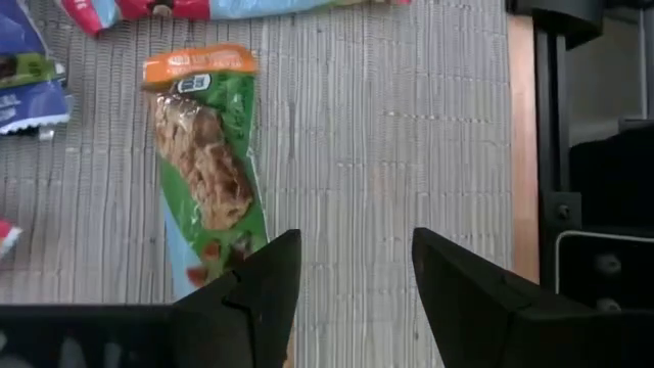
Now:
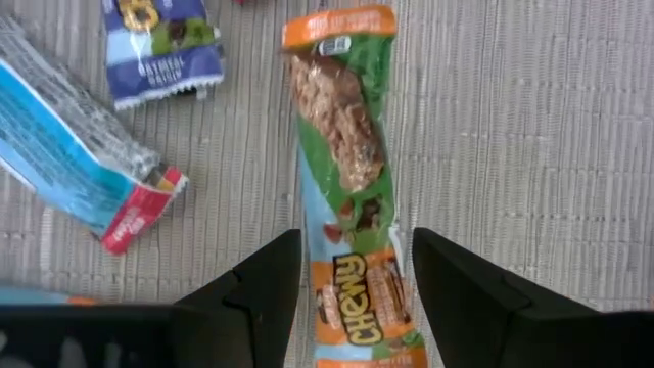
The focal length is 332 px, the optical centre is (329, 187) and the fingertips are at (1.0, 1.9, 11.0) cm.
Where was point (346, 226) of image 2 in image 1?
[212, 267]
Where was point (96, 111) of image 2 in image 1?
out of view
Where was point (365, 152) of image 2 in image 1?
[230, 190]
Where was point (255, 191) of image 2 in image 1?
[119, 237]
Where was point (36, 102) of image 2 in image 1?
out of view
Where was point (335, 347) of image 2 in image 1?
out of view
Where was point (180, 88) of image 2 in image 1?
[12, 129]
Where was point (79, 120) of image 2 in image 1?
out of view
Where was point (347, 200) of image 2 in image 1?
[212, 241]
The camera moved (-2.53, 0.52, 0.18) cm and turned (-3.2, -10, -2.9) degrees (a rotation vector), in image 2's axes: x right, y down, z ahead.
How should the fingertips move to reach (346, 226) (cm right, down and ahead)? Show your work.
Match in image 1: (212, 267)
Lens distortion: small
With the camera's turn undone = (212, 267) rotated by (3.2, 10, 2.9) degrees = (272, 240)
Parallax in x = 272 − 346 = -74 px
Pixels from centre = 272 − 329 = -57 px
Depth = (focal length × move right − pixels from centre × move ahead) ÷ parallax = (332 × (-2.53) − (-57) × 0.18) ÷ (-74) = (-839.96 − (-10.26)) ÷ (-74) = -829.7 ÷ (-74) = 11.2 cm
Right of the camera = (x − centre x) × depth ÷ focal length = (346 − 329) × 11.2 ÷ 332 = 0.6 cm
Down from the camera = (y − centre y) × depth ÷ focal length = (226 − 187) × 11.2 ÷ 332 = 1.3 cm
Offset = (right, down, depth) − fingertips = (0.6, 1.3, 11.2) − (1.0, 1.9, 11.0) = (-0.4, -0.6, 0.2) cm
Between the fingers? yes
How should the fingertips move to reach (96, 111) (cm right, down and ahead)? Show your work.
Match in image 1: out of view, so can't triangulate
Depth ≈ 10.8 cm
Right of the camera = (x − centre x) × depth ÷ focal length = (96 − 329) × 10.8 ÷ 332 = -7.6 cm
Down from the camera = (y − centre y) × depth ÷ focal length = (111 − 187) × 10.8 ÷ 332 = -2.5 cm
Offset = (right, down, depth) − fingertips = (-7.6, -2.5, 10.8) − (1.0, 1.9, 11.0) = (-8.6, -4.4, -0.2) cm
Between the fingers? no
